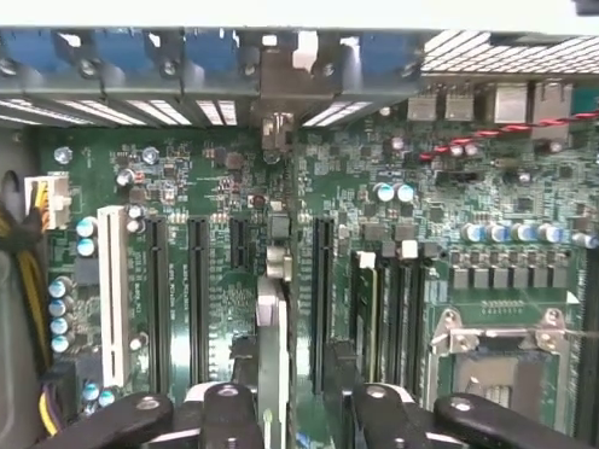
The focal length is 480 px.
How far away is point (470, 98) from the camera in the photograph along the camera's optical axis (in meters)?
0.225

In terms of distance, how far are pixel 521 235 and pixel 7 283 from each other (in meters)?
0.244

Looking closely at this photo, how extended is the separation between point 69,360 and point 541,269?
9.56 inches

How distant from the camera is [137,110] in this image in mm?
157

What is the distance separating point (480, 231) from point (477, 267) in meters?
0.020

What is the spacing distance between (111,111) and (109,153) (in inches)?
2.71

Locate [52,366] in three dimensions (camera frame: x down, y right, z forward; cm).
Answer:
(7.0, -12.2, 22.6)

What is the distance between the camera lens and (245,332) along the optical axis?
0.792 ft

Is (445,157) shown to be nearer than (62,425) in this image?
No

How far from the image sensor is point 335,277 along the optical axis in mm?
242

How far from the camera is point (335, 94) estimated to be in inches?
5.02

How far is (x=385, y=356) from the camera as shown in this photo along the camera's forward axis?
0.819 ft

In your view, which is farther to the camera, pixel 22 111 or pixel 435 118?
pixel 435 118

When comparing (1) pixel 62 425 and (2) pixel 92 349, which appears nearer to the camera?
(1) pixel 62 425

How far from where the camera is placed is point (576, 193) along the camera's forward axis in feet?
0.830

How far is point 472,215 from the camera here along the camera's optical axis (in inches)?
9.75

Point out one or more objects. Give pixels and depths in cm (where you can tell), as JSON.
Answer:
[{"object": "blue latches", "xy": [122, 47], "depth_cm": 10.6}, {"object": "gpu", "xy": [271, 367]}]

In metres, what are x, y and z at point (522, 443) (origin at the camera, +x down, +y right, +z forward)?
(0.040, 0.040, 0.089)
